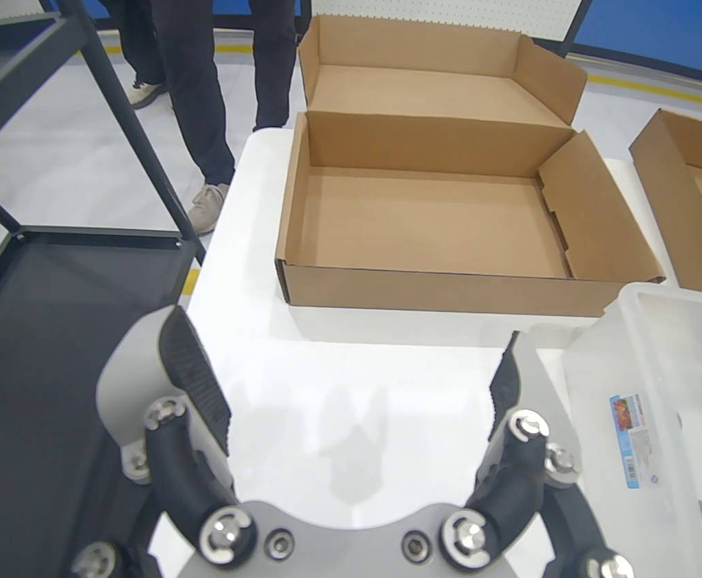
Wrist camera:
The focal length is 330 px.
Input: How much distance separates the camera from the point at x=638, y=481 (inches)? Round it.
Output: 7 inches
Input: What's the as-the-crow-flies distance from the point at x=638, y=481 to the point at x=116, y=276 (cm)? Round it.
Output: 71 centimeters
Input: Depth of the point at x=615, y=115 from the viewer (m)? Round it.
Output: 1.71 meters
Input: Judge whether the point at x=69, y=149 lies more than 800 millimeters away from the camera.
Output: Yes
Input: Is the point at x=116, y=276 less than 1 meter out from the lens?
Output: Yes
